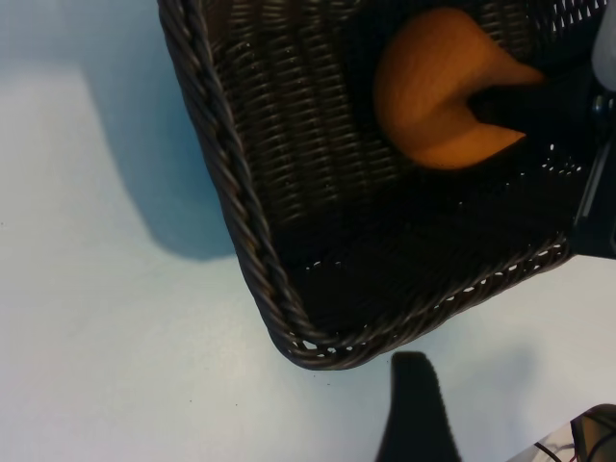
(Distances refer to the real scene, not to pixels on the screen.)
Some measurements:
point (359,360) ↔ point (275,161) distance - 87 mm
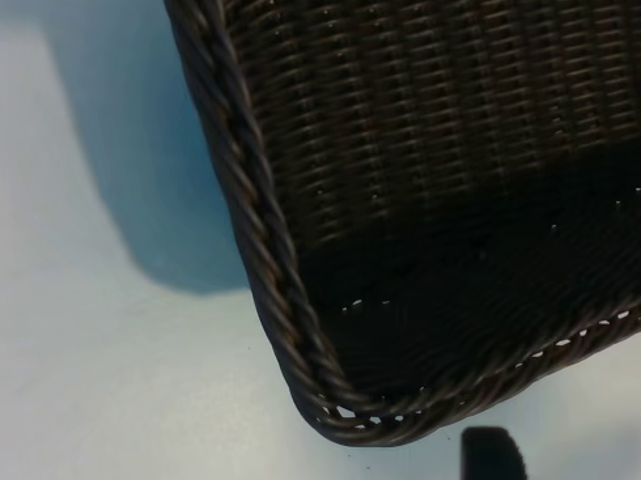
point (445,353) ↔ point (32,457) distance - 120 mm
